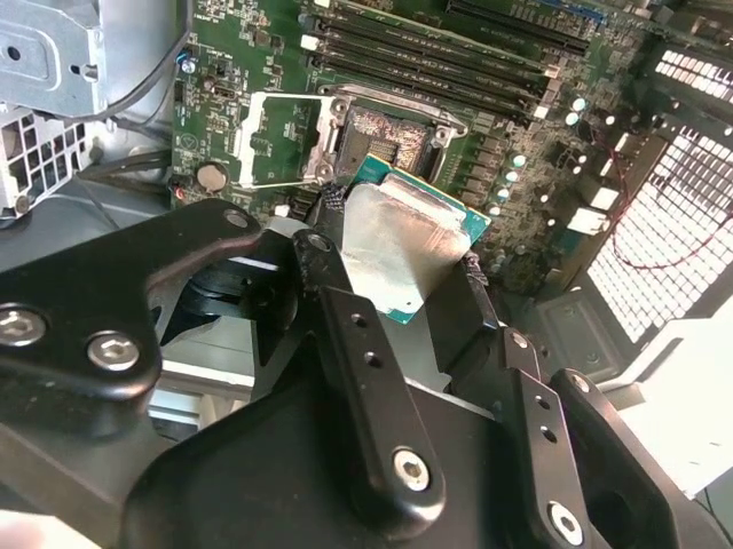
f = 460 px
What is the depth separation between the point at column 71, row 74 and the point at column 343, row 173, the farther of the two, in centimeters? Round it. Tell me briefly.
Roughly 11 cm farther from the camera.

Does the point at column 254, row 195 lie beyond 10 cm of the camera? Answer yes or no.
yes

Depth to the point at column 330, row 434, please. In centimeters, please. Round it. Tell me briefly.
The camera is 7 cm from the point at column 330, row 434.

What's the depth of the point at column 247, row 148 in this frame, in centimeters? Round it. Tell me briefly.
27 cm.

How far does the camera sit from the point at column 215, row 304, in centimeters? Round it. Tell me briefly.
I'd estimate 11 cm.

